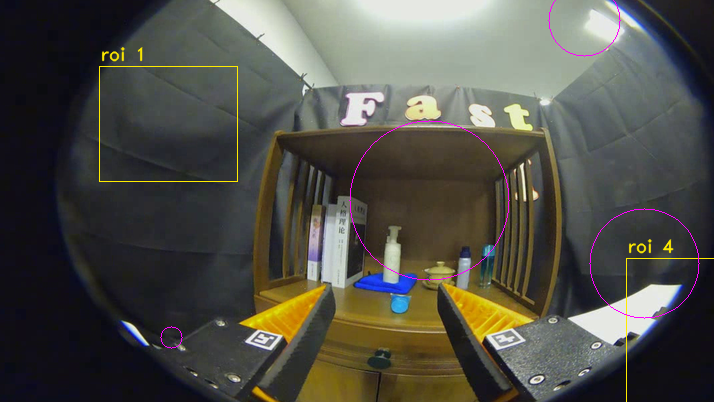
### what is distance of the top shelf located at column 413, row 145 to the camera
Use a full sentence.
The z-distance from the camera to the top shelf located at column 413, row 145 is 422 mm.

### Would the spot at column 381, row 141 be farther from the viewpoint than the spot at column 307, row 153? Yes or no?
no

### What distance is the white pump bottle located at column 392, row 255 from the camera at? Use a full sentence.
The camera sees the white pump bottle located at column 392, row 255 at a depth of 544 mm.

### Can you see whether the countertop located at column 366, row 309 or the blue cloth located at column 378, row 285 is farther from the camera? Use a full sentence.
Of the countertop located at column 366, row 309 and the blue cloth located at column 378, row 285, the one farther from the camera is the blue cloth.

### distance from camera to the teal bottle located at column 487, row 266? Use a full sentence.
Along the camera's viewing axis, the teal bottle located at column 487, row 266 is 481 mm out.

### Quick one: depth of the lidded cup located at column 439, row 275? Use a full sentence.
The lidded cup located at column 439, row 275 has a depth from the camera of 484 mm.

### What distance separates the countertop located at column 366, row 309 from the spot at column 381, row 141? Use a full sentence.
The distance of the countertop located at column 366, row 309 from the spot at column 381, row 141 is about 383 mm.

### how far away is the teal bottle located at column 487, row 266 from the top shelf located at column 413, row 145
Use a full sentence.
The distance of the top shelf located at column 413, row 145 from the teal bottle located at column 487, row 266 is about 406 mm.

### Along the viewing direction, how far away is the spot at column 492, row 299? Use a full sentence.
The depth of the spot at column 492, row 299 is 376 mm.

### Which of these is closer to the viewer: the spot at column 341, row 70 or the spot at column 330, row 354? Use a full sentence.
The nearer to the camera, of the spot at column 341, row 70 and the spot at column 330, row 354, is the spot at column 330, row 354.

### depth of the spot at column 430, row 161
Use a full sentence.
The z-distance from the camera to the spot at column 430, row 161 is 499 mm.

